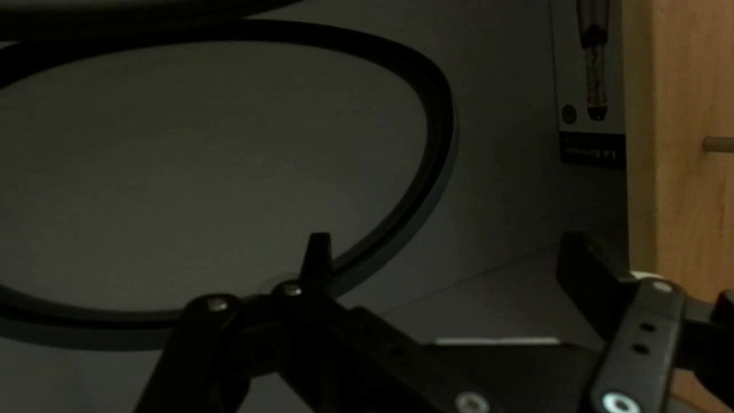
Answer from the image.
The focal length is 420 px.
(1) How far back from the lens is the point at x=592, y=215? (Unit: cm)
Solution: The distance between the lens and the point at x=592, y=215 is 62.0 centimeters.
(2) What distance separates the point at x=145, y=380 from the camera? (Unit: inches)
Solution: The estimated depth of the point at x=145, y=380 from the camera is 17.0 inches.
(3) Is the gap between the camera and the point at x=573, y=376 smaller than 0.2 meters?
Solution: Yes
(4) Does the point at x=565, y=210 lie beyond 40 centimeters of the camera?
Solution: Yes
